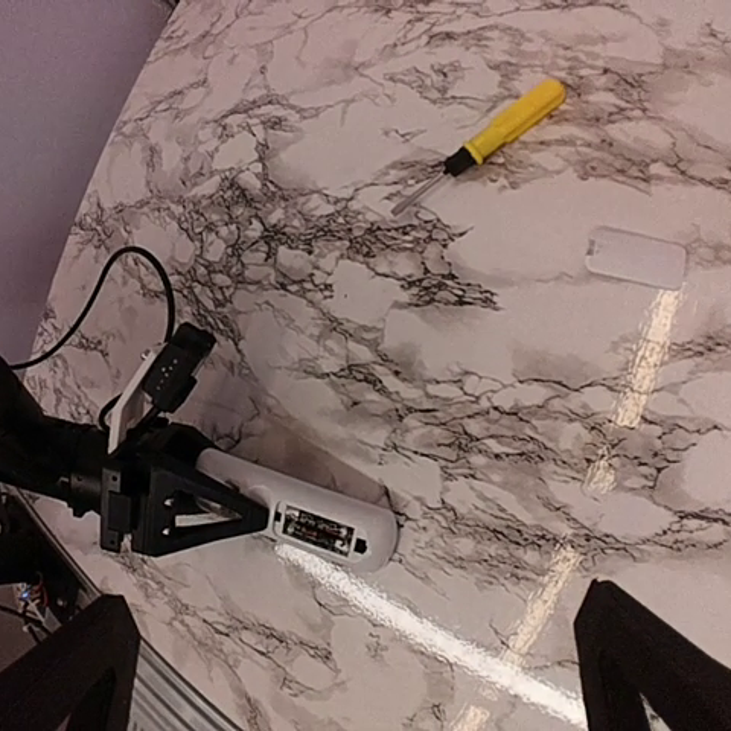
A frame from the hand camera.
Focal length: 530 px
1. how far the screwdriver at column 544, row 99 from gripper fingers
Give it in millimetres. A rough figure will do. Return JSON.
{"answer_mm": 328}
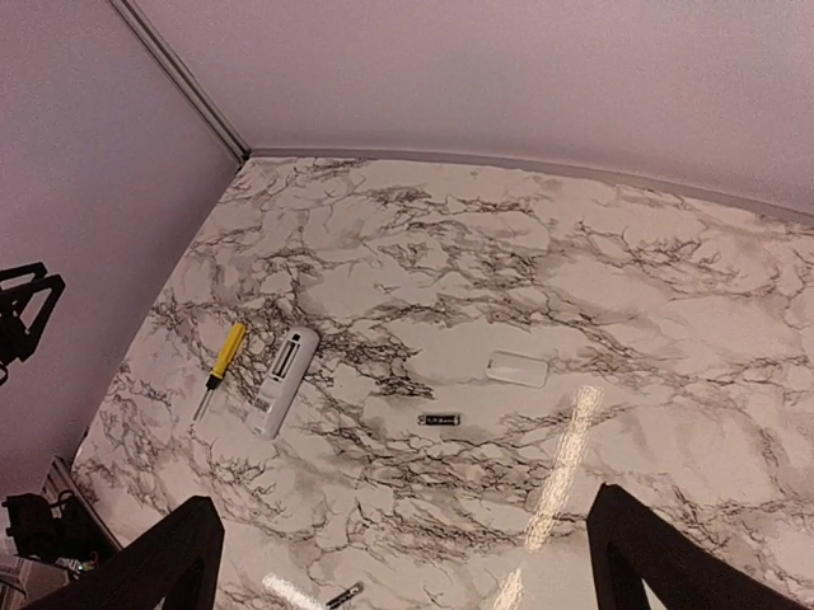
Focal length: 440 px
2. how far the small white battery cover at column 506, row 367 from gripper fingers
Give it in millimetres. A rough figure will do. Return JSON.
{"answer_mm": 350}
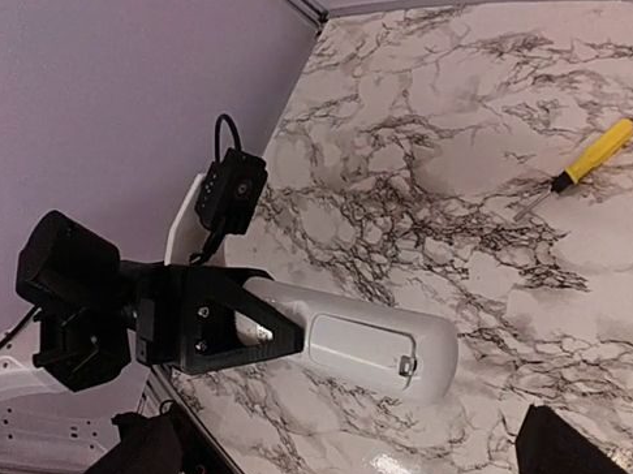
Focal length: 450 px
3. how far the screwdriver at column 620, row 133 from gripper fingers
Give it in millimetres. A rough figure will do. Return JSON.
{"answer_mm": 383}
